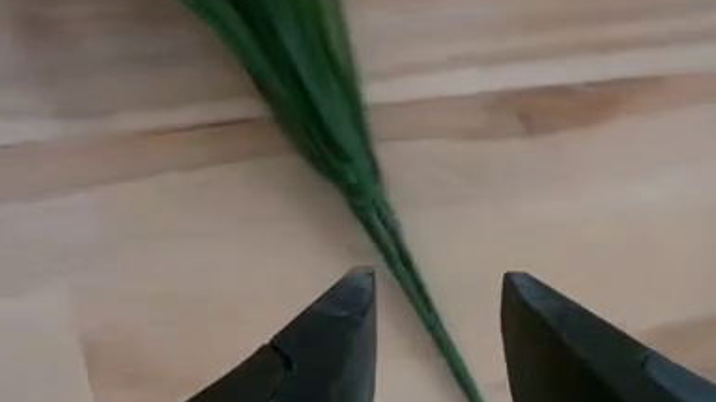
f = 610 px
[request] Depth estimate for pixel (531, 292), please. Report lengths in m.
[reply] Approximately 0.094 metres.
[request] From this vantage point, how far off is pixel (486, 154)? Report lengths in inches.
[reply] Maybe 8.2 inches.
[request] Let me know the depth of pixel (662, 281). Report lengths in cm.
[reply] I'd say 23.5 centimetres.
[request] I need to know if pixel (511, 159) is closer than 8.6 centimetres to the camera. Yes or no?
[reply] no
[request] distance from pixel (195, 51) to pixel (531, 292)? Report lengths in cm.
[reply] approx 12.9 centimetres
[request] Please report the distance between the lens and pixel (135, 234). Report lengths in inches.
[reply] Looks like 7.6 inches.
